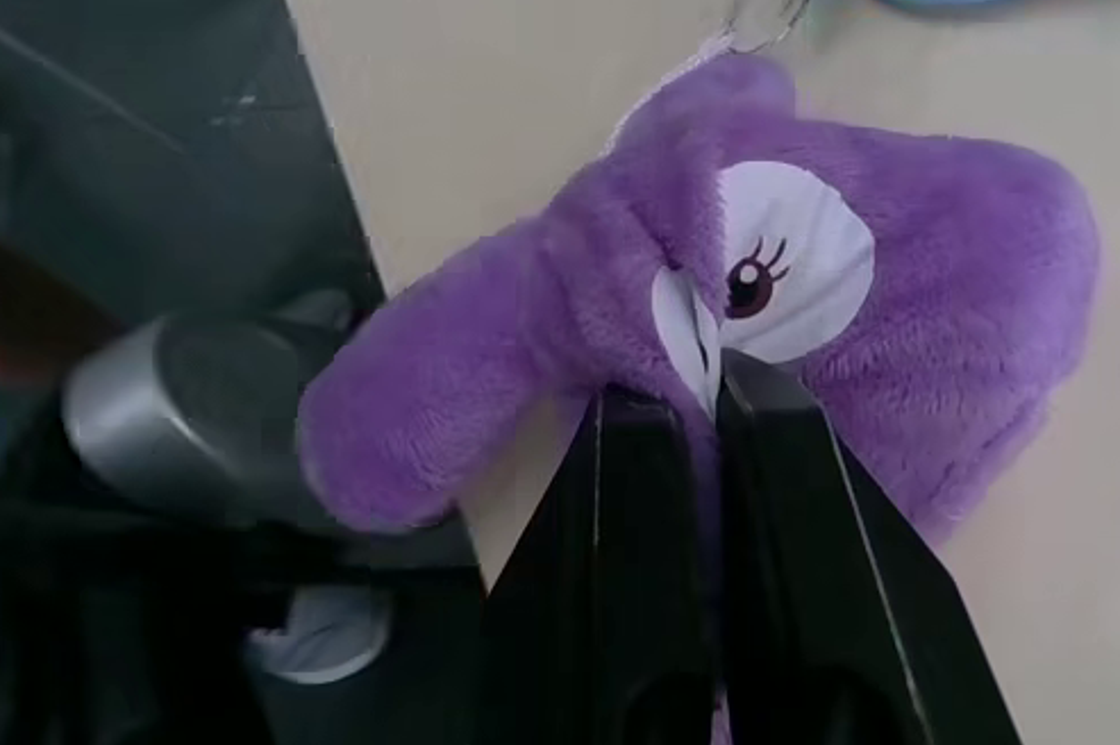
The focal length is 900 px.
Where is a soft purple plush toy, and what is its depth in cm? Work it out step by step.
Location: (905, 269)
Edges: (410, 289), (1089, 302)
Size in pixels = √((1089 - 410)² + (302 - 289)²) = 679 px
True size ≈ 8.3 cm
Depth = focal length · true size / size in pixels = 900 · 8.3 / 679 = 11.0 cm
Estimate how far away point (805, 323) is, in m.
0.104
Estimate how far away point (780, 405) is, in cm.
7.8
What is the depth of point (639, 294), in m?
0.090
